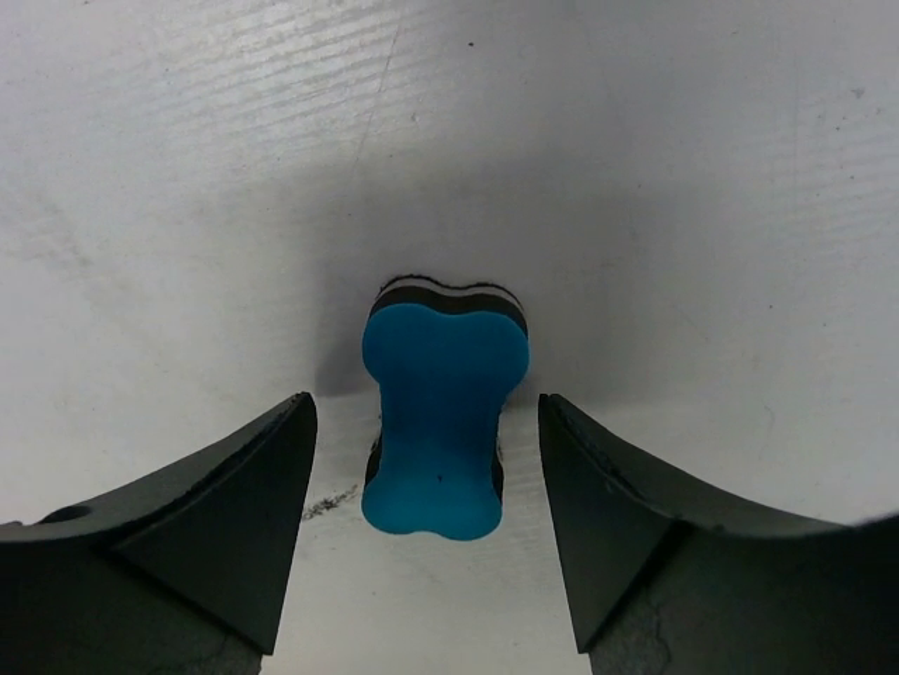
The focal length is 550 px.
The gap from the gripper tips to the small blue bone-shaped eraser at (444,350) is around 27mm.
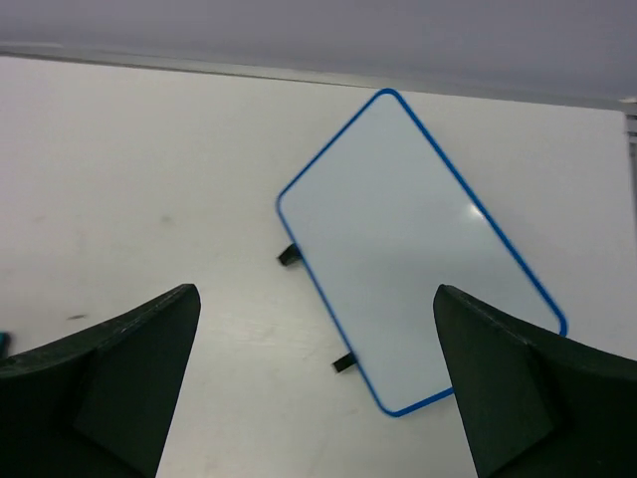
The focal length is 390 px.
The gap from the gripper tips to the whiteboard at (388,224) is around 291mm.
